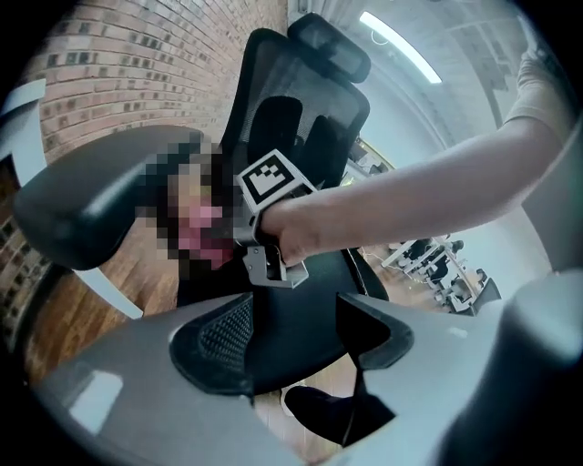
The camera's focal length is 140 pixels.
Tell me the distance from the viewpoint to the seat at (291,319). ~21.5 cm.
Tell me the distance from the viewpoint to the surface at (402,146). ~236.2 cm.
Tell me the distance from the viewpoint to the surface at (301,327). ~21.2 cm.
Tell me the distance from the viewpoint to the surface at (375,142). ~245.1 cm.
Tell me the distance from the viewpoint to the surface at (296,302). ~24.3 cm.
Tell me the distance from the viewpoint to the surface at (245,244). ~15.9 cm.
